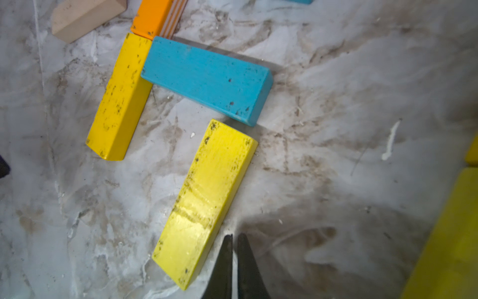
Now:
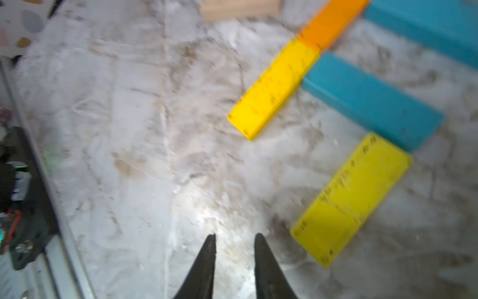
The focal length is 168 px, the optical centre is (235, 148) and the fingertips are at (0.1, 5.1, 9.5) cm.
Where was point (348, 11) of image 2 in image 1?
out of view
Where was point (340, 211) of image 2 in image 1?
[190, 219]
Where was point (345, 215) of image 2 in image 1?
[195, 223]
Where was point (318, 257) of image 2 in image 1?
[176, 280]
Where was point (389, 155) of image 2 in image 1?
[227, 139]
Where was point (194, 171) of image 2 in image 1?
[81, 209]
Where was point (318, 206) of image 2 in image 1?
[171, 219]
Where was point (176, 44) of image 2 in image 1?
[50, 76]
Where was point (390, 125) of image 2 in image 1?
[220, 102]
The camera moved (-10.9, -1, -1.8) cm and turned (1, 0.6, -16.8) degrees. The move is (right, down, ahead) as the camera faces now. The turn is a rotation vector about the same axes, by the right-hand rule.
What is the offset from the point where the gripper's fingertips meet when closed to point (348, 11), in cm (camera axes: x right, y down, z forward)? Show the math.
In image 1: out of view, so can't triangulate
Depth by eye ≈ 14.0 cm
Right of the camera ≈ 9.4 cm
Down from the camera ≈ -10.7 cm
From the fingertips = (right, down, depth) - fingertips = (9.4, -10.7, 14.0) - (0.1, 5.1, 9.5) = (9.3, -15.8, 4.5) cm
Would the fingertips close on that exact spot? no
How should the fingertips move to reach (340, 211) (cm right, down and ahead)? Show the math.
In image 1: (190, 219)
Lens distortion: small
Corrected for the turn = (190, 219) rotated by (-1, -0.6, 16.8) degrees = (169, 206)
Parallax in x = 169 - 340 = -171 px
Pixels from centre = 169 - 235 = -66 px
Depth = (focal length × move right - pixels from centre × move ahead) / parallax = (168 × (-10.9) - (-66) × (-1.8)) / (-171) = (-1831.2 - 118.8) / (-171) = -1950 / (-171) = 11.4 cm
Right of the camera ≈ 7.1 cm
Down from the camera ≈ 4.0 cm
From the fingertips = (right, down, depth) - fingertips = (7.1, 4.0, 11.4) - (0.1, 5.1, 9.5) = (7.0, -1.1, 1.9) cm
Would the fingertips close on that exact spot? no
